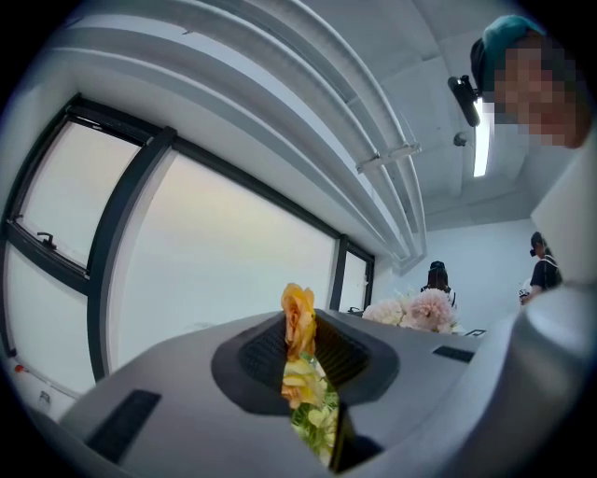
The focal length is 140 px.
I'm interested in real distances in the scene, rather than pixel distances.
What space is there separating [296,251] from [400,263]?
2237 mm

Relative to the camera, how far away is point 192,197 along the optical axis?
0.625m

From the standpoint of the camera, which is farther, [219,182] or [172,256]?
[219,182]

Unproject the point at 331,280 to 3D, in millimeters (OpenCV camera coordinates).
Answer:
(296, 379, 1257)

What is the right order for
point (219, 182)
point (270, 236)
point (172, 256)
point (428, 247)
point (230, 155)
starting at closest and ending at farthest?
1. point (172, 256)
2. point (230, 155)
3. point (219, 182)
4. point (270, 236)
5. point (428, 247)

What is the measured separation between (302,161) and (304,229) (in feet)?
1.771

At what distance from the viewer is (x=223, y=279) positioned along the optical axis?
2.286ft

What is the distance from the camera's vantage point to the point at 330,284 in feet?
4.102

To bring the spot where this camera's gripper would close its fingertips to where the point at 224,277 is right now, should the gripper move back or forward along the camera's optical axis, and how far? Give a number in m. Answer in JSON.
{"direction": "forward", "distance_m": 0.591}

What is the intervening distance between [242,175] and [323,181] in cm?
48.5

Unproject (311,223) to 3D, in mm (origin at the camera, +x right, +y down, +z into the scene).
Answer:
(93, -132, 1140)

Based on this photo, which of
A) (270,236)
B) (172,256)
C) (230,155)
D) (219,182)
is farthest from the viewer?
(270,236)

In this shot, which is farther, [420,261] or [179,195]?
[420,261]

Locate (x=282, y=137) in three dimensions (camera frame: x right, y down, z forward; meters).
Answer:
(-0.092, -0.537, 0.643)

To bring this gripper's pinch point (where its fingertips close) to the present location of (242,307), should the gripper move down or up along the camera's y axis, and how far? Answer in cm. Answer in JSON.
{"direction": "down", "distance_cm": 34.5}

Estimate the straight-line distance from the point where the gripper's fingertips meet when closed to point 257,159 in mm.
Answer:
734

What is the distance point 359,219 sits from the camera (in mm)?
1086

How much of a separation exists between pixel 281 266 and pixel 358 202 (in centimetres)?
82.4

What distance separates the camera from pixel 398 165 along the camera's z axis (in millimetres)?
692

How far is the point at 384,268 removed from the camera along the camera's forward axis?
1.703 meters

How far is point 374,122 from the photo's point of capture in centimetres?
50.8

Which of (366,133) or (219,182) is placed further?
(219,182)

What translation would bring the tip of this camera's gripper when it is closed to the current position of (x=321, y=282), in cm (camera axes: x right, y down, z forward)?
(18.2, 32.2, 108.8)

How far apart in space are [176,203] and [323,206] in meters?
0.880

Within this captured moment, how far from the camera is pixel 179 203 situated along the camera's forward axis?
0.581 meters

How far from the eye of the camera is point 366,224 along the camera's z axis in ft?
3.850

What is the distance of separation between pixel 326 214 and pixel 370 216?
546 mm
